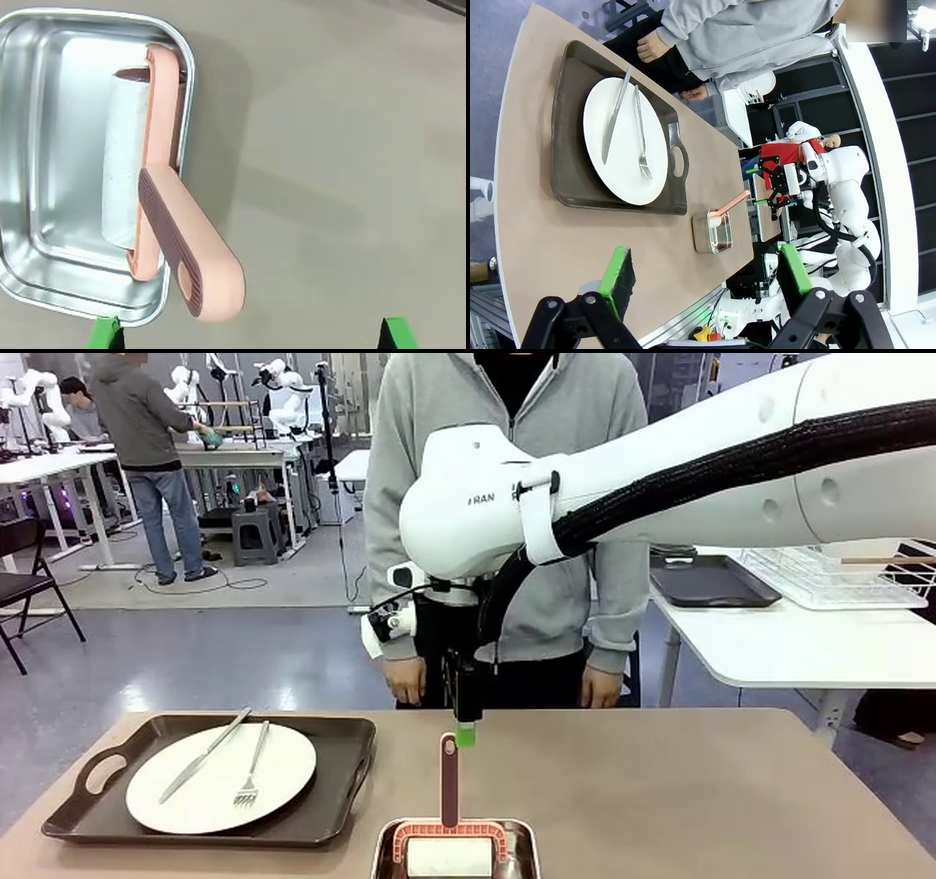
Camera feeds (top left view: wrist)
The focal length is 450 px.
the pan at (38,72) distance from viewpoint: 27.9 centimeters
closer one (pixel (392,92), the handle at (188,246)): the handle at (188,246)
real distance the pan at (38,72) to the handle at (188,246): 19.1 centimeters
pixel (275,201) z-depth: 29.7 centimeters
pixel (110,331) depth (from camera): 12.0 centimeters
pixel (40,154) farther than pixel (140,217) by: 5.2 centimeters
